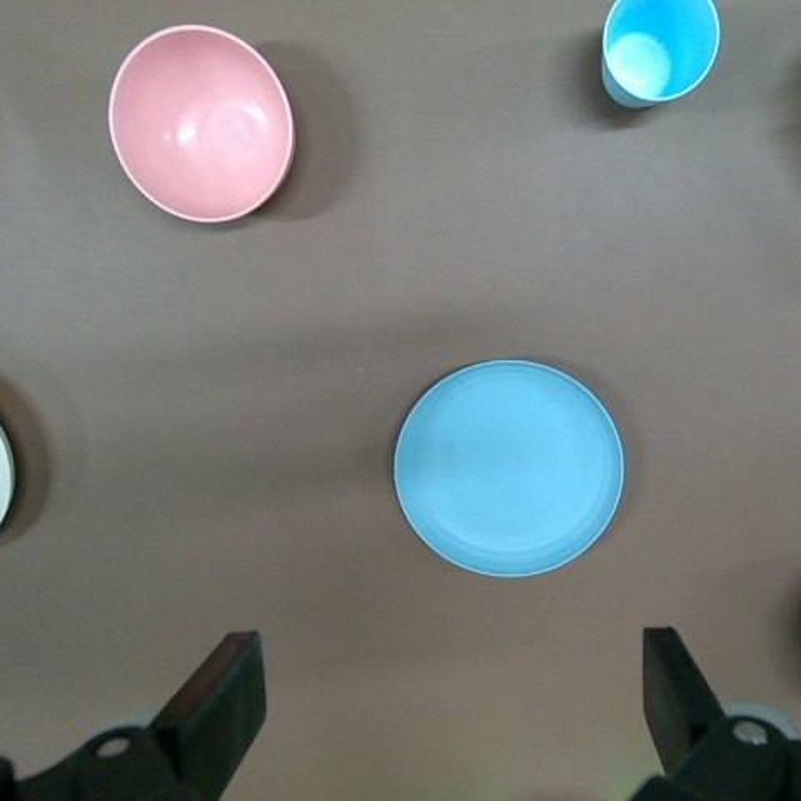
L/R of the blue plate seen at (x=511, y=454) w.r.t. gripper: right
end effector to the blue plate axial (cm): 41.7
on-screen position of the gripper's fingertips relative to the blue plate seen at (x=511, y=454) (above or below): below
